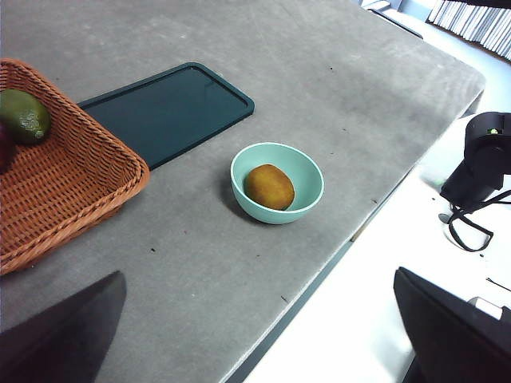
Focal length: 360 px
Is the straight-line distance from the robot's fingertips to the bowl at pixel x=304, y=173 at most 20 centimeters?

no

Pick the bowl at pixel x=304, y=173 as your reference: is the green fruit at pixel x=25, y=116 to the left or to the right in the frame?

left

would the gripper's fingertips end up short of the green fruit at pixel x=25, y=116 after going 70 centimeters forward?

no

